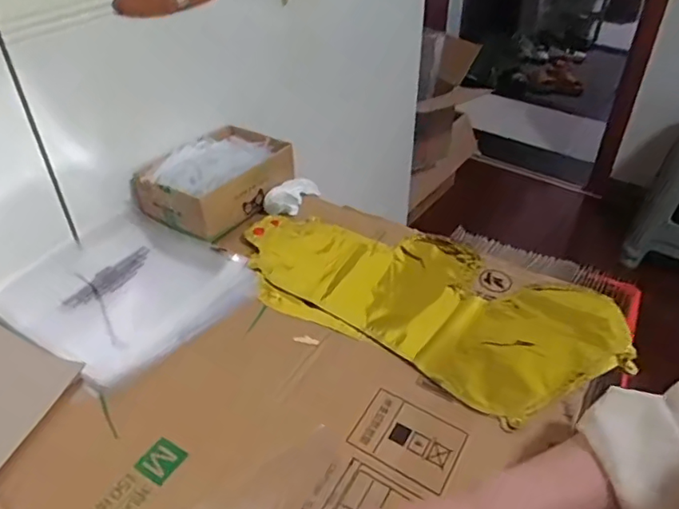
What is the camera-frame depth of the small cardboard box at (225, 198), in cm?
75.5
